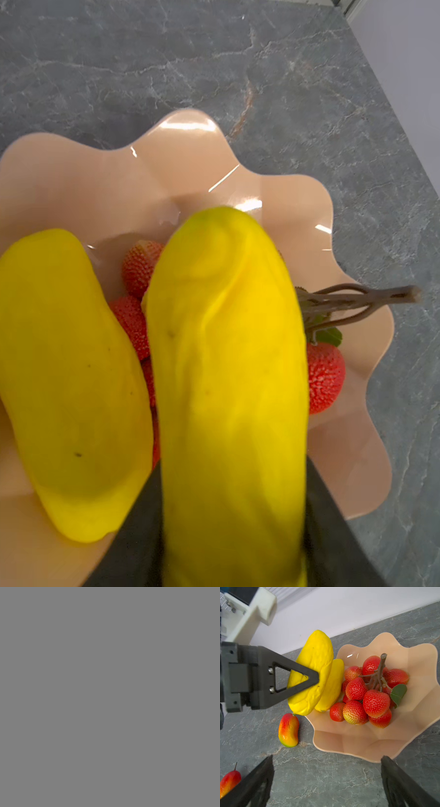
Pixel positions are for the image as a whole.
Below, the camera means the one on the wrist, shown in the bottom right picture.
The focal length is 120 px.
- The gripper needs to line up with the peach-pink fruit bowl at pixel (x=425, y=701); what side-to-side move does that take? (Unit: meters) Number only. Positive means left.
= -0.145
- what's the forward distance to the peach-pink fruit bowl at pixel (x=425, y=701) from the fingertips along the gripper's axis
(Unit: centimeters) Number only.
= 9.2
